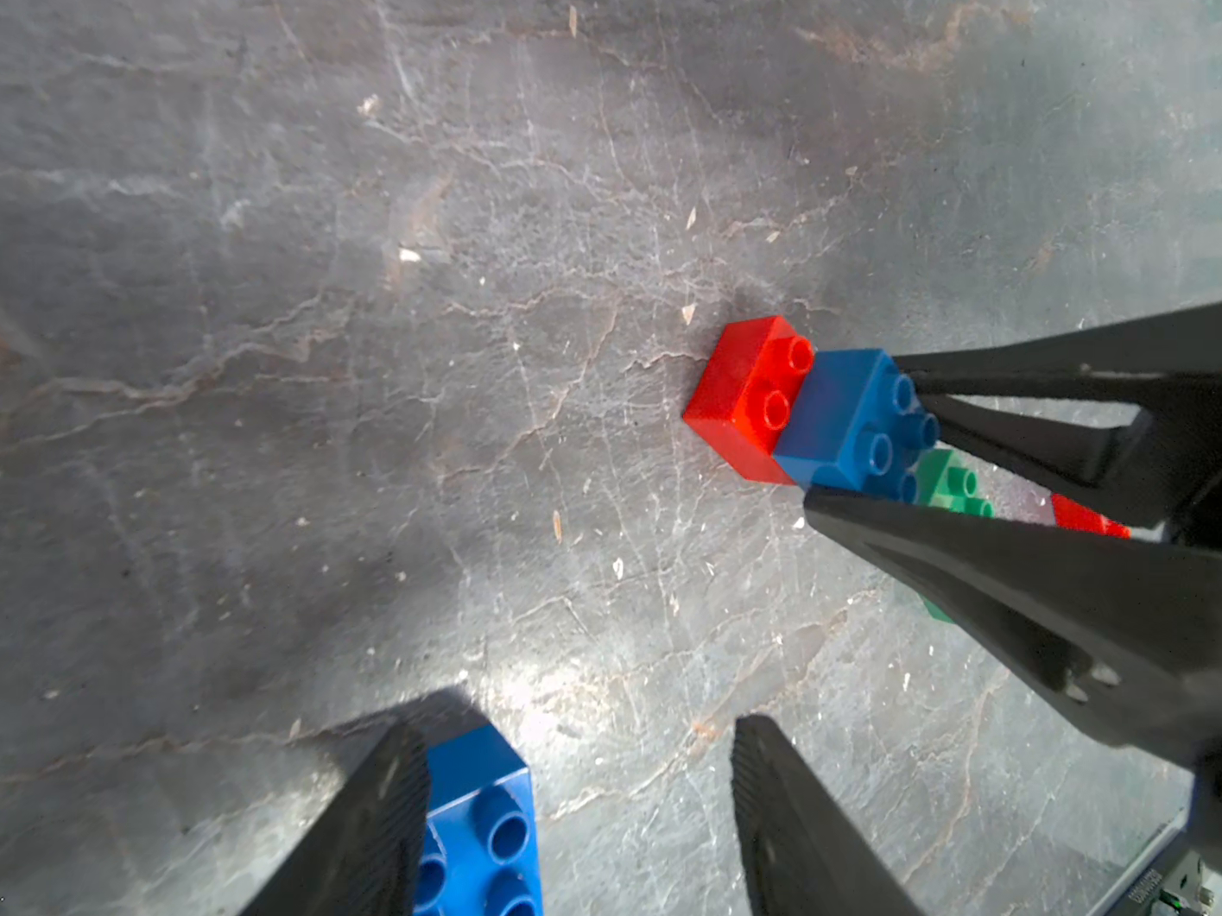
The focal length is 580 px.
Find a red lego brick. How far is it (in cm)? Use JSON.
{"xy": [756, 372], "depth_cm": 14.9}
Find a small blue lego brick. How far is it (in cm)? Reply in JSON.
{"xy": [479, 912], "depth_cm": 11.0}
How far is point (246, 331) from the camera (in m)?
0.105
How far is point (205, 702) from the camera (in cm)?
10.3
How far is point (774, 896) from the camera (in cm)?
8.0
